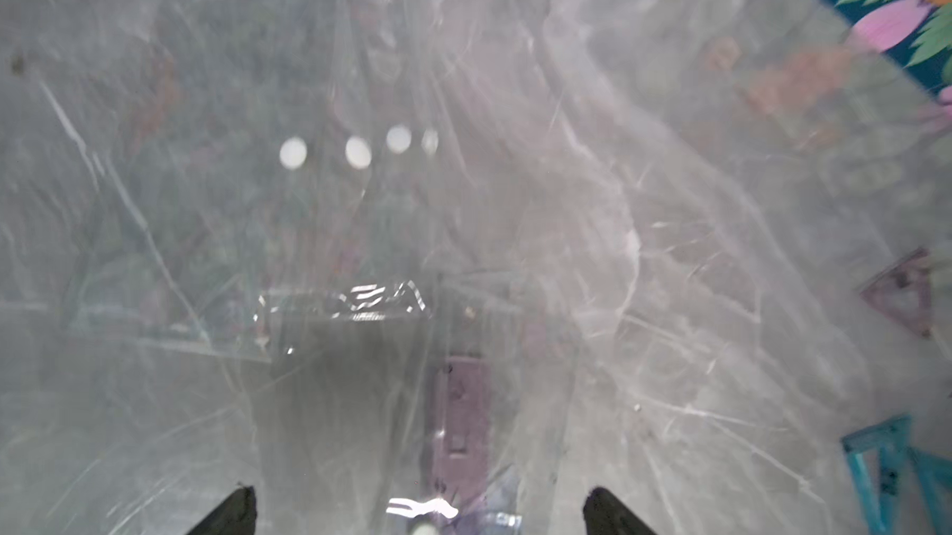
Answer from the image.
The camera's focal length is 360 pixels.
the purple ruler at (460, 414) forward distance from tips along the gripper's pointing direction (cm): 7
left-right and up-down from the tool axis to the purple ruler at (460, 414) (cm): right 2, then down 3
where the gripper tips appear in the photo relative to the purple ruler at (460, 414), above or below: below
